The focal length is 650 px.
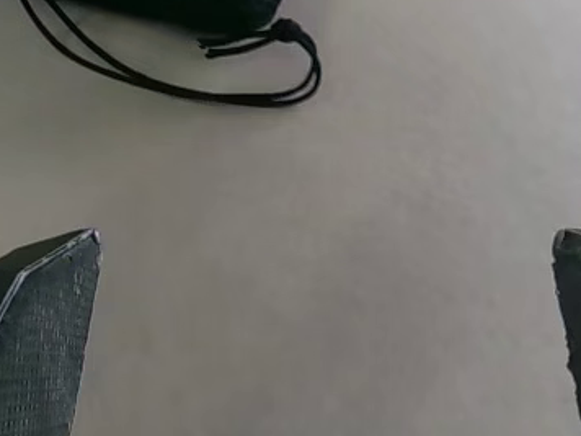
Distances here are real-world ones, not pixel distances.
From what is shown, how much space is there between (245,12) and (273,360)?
0.383 feet

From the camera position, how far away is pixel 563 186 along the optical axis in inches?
8.09

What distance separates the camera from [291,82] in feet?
0.726

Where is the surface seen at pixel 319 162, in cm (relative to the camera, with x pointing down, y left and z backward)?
(-1.7, -0.9, -20.1)

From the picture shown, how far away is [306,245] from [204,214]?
0.098ft

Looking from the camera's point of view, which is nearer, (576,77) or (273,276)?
(273,276)

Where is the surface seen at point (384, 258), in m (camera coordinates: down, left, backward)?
(0.011, -0.026, -0.181)

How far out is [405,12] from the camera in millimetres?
249

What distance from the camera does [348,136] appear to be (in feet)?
0.683

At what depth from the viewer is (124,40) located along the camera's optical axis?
22.4 centimetres

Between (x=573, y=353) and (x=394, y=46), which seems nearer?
(x=573, y=353)

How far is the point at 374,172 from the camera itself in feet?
0.659

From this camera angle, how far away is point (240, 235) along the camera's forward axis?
0.589 ft

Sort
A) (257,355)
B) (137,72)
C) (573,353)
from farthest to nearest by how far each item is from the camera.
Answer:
(137,72), (257,355), (573,353)

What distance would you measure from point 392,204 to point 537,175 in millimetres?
51

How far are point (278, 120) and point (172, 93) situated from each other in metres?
0.037

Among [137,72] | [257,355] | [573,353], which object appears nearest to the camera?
[573,353]

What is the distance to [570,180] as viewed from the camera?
0.682 feet

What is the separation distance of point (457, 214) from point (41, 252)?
13.7cm

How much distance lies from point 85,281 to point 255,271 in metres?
0.080

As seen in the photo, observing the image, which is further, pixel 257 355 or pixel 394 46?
pixel 394 46

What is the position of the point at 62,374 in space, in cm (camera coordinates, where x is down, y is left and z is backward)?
(2.1, 3.0, -8.5)

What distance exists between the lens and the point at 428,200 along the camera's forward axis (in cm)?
19.6
